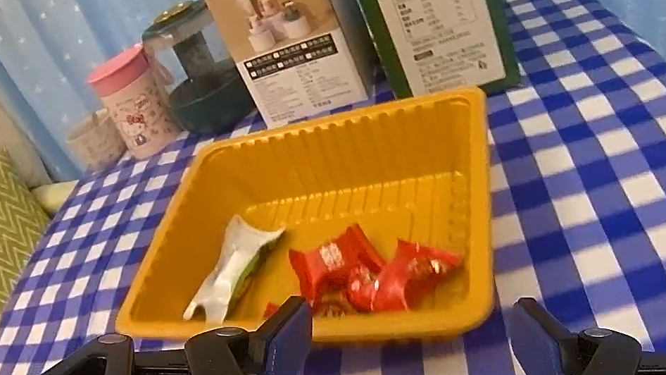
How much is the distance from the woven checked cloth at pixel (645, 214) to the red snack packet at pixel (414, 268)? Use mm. approximately 170 mm
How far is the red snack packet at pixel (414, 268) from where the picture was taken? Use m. approximately 0.346 m
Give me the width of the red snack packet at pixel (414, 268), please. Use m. approximately 0.032 m
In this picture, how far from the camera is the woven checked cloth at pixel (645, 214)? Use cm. approximately 35.3 cm
